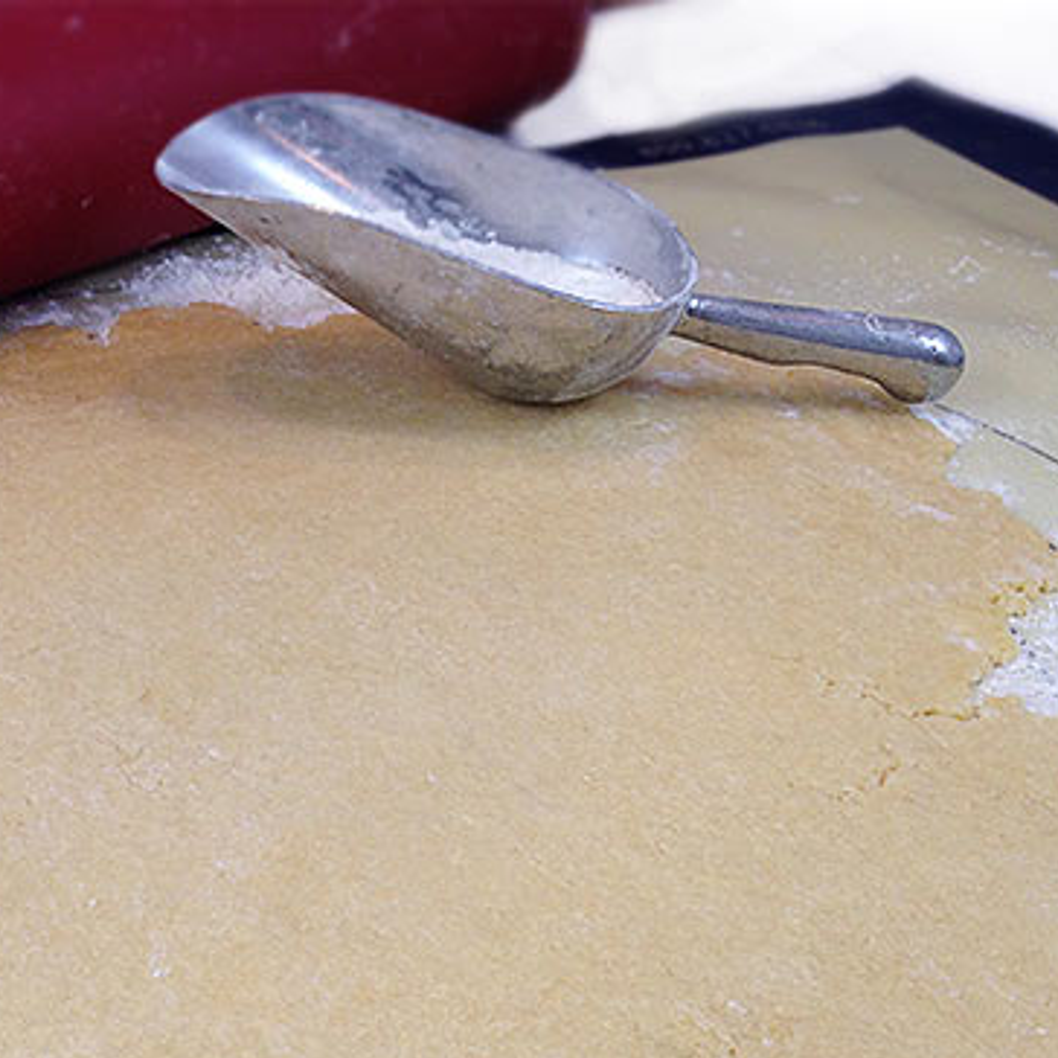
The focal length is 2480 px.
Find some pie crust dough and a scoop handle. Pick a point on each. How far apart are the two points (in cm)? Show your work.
Pie crust dough: at (295, 844), depth ~ 42.3 cm
Scoop handle: at (832, 341), depth ~ 51.0 cm
Difference in the image plane ~ 15.1 cm
Depth difference = 51.0 - 42.3 = 8.7 cm
Distance = sqrt(difference in the image plane**2 + depth difference**2) = sqrt(15.1**2 + 8.7**2) = 17.4 cm
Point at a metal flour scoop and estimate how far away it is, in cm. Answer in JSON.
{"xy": [501, 251], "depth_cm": 51.4}
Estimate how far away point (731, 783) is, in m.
0.433
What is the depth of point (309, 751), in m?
0.438
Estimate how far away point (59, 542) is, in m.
0.479
